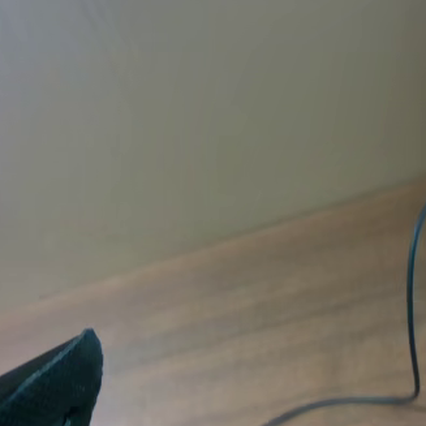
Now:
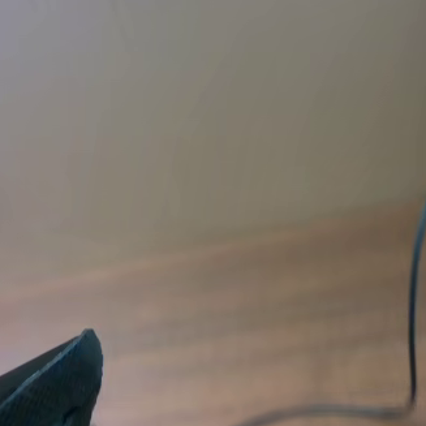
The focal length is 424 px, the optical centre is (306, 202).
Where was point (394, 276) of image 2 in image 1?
[390, 266]
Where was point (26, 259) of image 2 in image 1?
[36, 273]
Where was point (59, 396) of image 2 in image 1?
on the gripper
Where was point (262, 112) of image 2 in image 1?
[250, 114]
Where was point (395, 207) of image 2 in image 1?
[386, 192]
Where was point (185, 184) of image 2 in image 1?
[182, 188]
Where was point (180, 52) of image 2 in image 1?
[163, 63]
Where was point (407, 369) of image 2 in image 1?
[409, 357]
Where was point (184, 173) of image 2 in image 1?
[180, 179]
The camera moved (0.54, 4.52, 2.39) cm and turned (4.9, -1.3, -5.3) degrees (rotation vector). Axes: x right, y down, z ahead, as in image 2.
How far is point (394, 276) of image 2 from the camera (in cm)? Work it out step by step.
Same point in image 1: (390, 266)
Lens distortion: small
With the camera's turn undone = (390, 266) rotated by (-4.9, 1.3, 5.3) degrees = (393, 312)
Disparity in y = 312 − 276 = 36 px
Pixels from centre = 312 − 202 = 110 px
Depth = (focal length × move down − pixels from centre × move ahead) / disparity = (424 × 4.52 − 110 × 2.39) / 36 = (1916.48 − 262.9) / 36 = 1653.58 / 36 = 45.9 cm
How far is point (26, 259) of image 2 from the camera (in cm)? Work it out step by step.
Same point in image 1: (36, 273)
Lens distortion: small
With the camera's turn undone = (36, 273) rotated by (-4.9, 1.3, 5.3) degrees = (38, 284)
Disparity in y = 284 − 259 = 25 px
Pixels from centre = 284 − 202 = 82 px
Depth = (focal length × move down − pixels from centre × move ahead) / disparity = (424 × 4.52 − 82 × 2.39) / 25 = (1916.48 − 195.98) / 25 = 1720.5 / 25 = 68.8 cm
